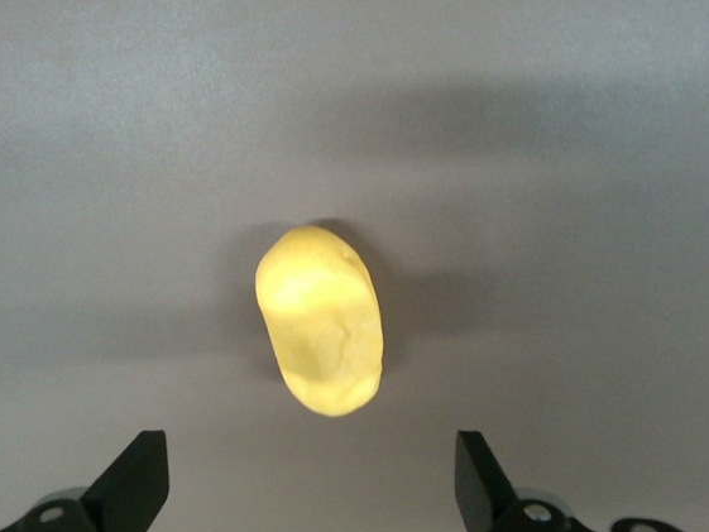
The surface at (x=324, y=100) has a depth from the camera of 0.23 m.
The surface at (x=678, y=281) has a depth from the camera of 0.25 m.
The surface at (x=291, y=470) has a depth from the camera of 0.28 m.
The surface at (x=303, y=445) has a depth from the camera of 0.28 m.
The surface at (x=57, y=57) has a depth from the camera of 0.21 m.
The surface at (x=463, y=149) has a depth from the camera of 0.23 m.
